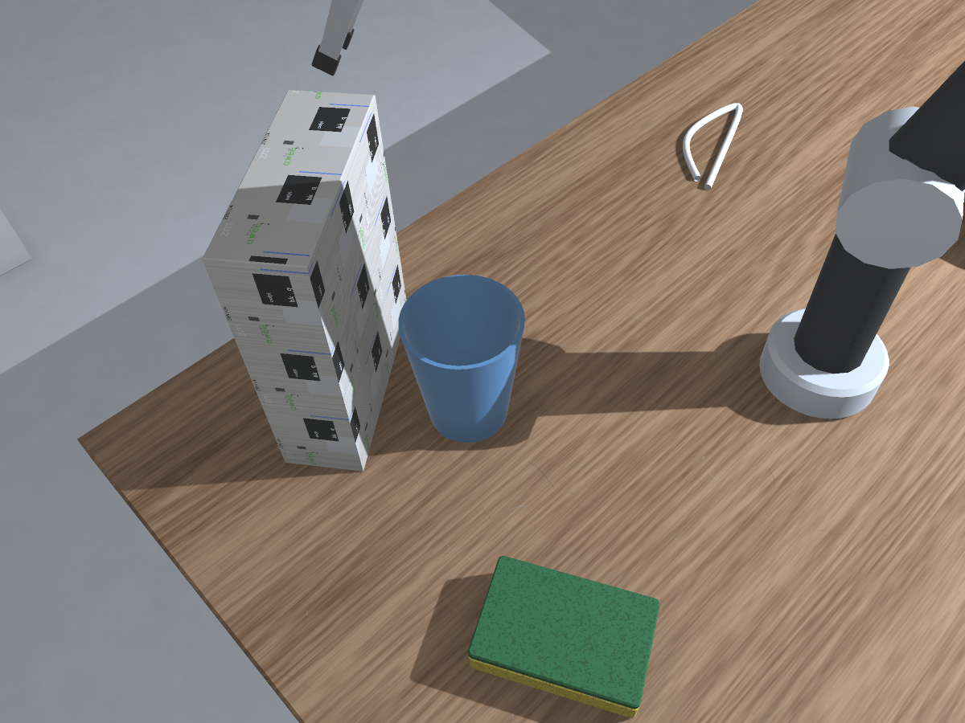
How far away does the cup at column 464, row 337 sit from the point where this was shot?
[A] 24in [B] 46in [C] 13in

A

Taking 30in as the threshold, is the box at column 314, row 276 beyond it from the camera?
[A] No [B] Yes

A

Say the depth of the sponge at column 565, row 635.
[A] 74in [B] 10in [C] 38in [D] 20in

D

depth of point column 81, row 292
[A] 71in [B] 34in

A

Is point column 670, row 37 or is point column 737, row 63 the farther one from the camera?
[A] point column 737, row 63 [B] point column 670, row 37

B

